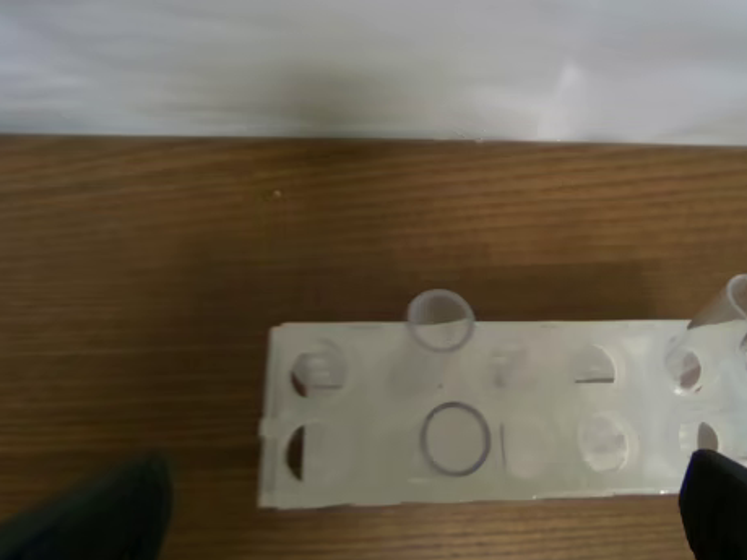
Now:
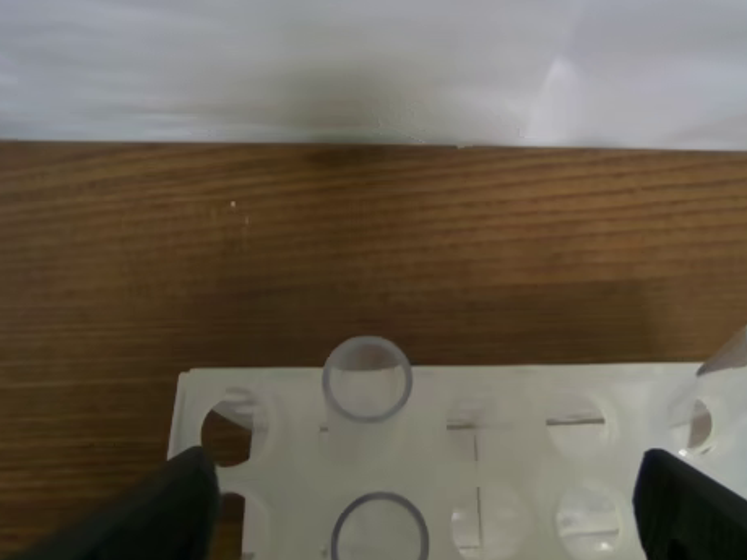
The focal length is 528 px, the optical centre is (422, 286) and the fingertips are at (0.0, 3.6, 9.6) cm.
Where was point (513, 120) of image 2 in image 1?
[526, 118]
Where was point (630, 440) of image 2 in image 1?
[635, 382]
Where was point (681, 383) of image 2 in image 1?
[675, 336]
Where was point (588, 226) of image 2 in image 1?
[595, 213]
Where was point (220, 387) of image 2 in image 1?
[308, 338]
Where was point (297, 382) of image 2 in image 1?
[369, 333]
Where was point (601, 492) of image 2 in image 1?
[612, 420]
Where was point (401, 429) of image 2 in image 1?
[461, 362]
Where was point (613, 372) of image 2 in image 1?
[621, 327]
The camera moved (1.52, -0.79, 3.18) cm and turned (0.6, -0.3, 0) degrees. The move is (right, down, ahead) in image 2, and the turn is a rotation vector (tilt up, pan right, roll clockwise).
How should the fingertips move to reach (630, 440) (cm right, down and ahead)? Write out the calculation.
Same point in image 1: (635, 382)
Lens distortion: small
Without the rotation = (635, 382) rotated by (-0.6, 0.3, 0) degrees = (639, 388)
Parallax in y = 388 - 440 = -52 px
Pixels from centre = 388 - 286 = 102 px
Depth = (focal length * move down - pixels from centre * move ahead) / parallax = (528 * (-0.79) - 102 * 3.18) / (-52) = (-417.12 - 324.36) / (-52) = -741.48 / (-52) = 14.3 cm
Right of the camera = (x - centre x) * depth / focal length = (630 - 422) * 14.3 / 528 = 5.6 cm
Down from the camera = (y - centre y) * depth / focal length = (440 - 286) * 14.3 / 528 = 4.2 cm
Offset = (right, down, depth) - fingertips = (5.6, 4.2, 14.3) - (0.0, 3.6, 9.6) = (5.6, 0.6, 4.7) cm
Between the fingers? no
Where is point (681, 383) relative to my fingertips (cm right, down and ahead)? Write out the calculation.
Same point in image 1: (675, 336)
Lens distortion: small
Without the rotation = (675, 336) rotated by (-0.6, 0.3, 0) degrees = (679, 342)
Parallax in y = 342 - 383 = -41 px
Pixels from centre = 342 - 286 = 56 px
Depth = (focal length * move down - pixels from centre * move ahead) / parallax = (528 * (-0.79) - 56 * 3.18) / (-41) = (-417.12 - 178.08) / (-41) = -595.2 / (-41) = 14.5 cm
Right of the camera = (x - centre x) * depth / focal length = (681 - 422) * 14.5 / 528 = 7.1 cm
Down from the camera = (y - centre y) * depth / focal length = (383 - 286) * 14.5 / 528 = 2.7 cm
Offset = (right, down, depth) - fingertips = (7.1, 2.7, 14.5) - (0.0, 3.6, 9.6) = (7.1, -0.9, 4.9) cm
Between the fingers? no
